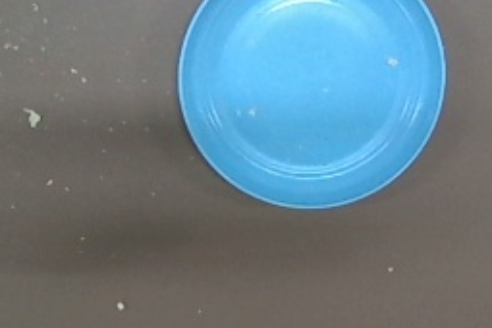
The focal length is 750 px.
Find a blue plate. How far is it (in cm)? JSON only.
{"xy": [311, 58], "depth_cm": 56.9}
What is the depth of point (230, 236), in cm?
60.1
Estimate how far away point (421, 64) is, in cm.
56.6
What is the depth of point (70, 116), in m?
0.573
